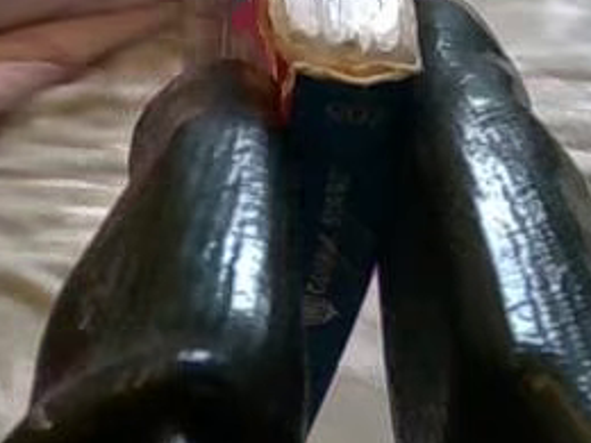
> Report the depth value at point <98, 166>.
493 mm
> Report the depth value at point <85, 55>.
531 mm
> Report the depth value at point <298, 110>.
73 mm
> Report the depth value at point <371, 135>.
74 mm
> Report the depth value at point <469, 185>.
65 mm
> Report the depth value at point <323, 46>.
72 mm
